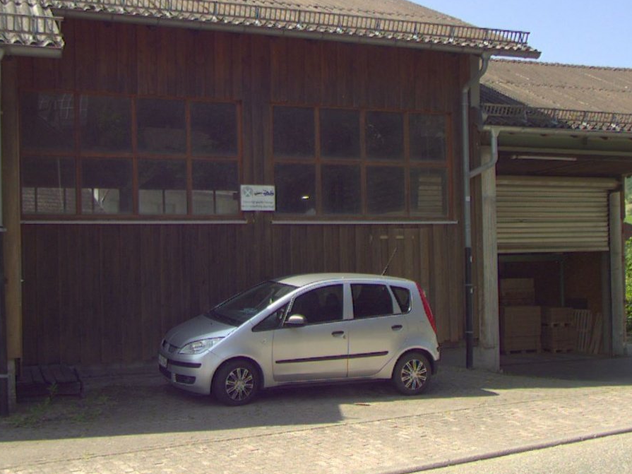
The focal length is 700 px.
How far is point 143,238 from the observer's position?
33.8ft

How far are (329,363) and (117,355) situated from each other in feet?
11.2

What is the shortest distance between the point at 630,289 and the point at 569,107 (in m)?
13.8

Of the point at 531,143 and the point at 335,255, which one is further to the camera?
the point at 531,143

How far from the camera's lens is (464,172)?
1293cm

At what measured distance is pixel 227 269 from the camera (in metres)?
10.9

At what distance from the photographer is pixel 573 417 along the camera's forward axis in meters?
8.26

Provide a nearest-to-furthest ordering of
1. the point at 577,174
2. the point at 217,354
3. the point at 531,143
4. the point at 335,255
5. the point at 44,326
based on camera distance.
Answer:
the point at 217,354, the point at 44,326, the point at 335,255, the point at 531,143, the point at 577,174

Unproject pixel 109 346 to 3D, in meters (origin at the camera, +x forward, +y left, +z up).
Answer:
(10.04, 3.10, -1.57)

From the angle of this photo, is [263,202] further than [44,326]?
Yes

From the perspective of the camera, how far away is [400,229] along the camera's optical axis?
40.3ft

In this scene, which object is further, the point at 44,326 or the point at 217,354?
the point at 44,326

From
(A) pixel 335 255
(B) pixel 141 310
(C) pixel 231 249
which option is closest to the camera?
(B) pixel 141 310

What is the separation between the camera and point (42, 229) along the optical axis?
31.9 ft

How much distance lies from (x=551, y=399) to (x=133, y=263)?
603 centimetres

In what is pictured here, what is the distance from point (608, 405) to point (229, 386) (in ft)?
15.4

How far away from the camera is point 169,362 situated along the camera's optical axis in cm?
843

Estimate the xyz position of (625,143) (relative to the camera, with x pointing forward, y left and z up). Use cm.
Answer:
(1516, -611, 177)

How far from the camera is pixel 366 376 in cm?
1002

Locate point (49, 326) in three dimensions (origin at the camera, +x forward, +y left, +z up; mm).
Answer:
(9678, 3884, -1257)

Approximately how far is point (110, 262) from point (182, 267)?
1.13 meters

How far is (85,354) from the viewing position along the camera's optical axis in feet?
33.0

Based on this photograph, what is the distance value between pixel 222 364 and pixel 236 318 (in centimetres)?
56
